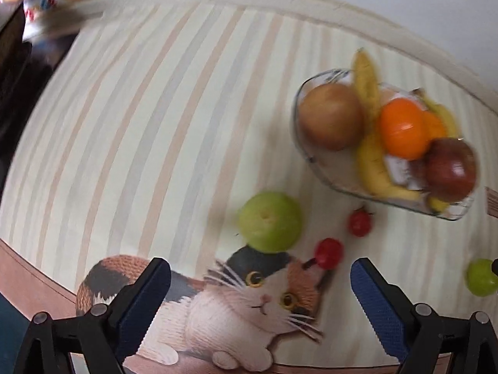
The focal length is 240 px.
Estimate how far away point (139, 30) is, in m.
0.290
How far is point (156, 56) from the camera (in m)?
0.276
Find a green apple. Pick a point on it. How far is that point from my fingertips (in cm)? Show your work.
Where the fingertips would meet: at (259, 254), depth ~ 13.1 cm
Green apple: at (271, 216), depth ~ 17.7 cm
Ahead = object depth - fingertip depth = 17.7 - 13.1 = 4.6 cm
Right of the fingertips ~ 0.9 cm
Down from the fingertips ~ -1.6 cm
Total distance = sqrt(ahead**2 + right**2 + down**2) = sqrt(4.6**2 + 0.9**2 + (-1.6)**2) = 5.0 cm
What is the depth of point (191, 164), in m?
0.243
